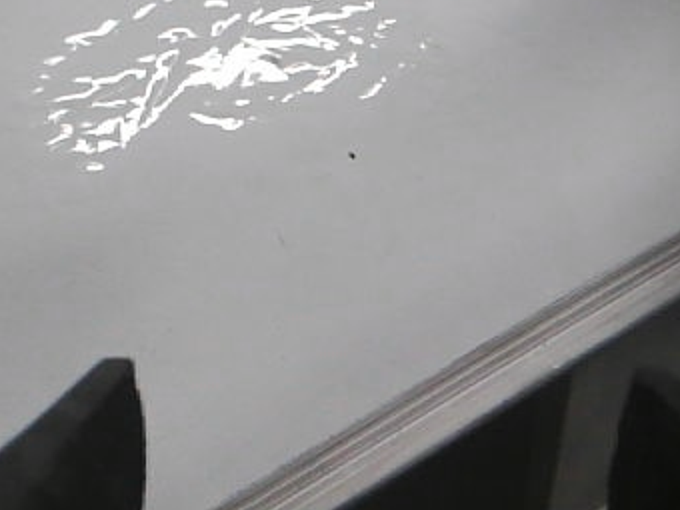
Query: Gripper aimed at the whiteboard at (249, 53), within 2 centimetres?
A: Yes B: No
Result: B
